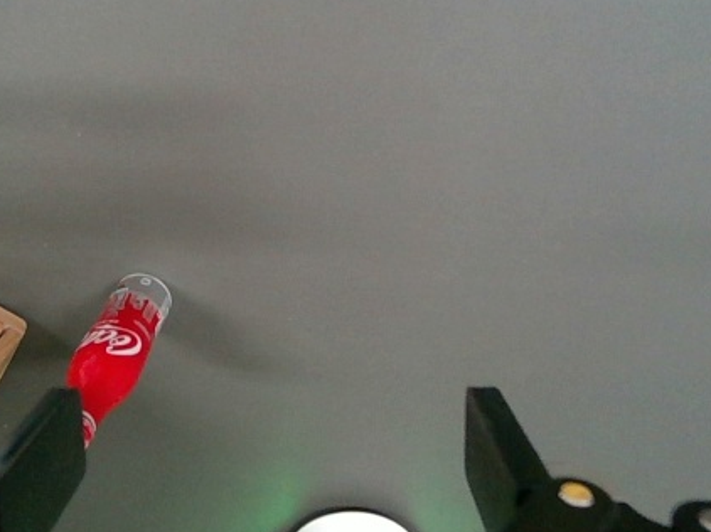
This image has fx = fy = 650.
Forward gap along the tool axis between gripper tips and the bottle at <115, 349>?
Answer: The bottle at <115, 349>: 319mm.
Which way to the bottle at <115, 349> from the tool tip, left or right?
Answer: For the bottle at <115, 349>, it's left.
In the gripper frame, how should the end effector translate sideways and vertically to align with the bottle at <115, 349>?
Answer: It's 137mm left and 118mm down.
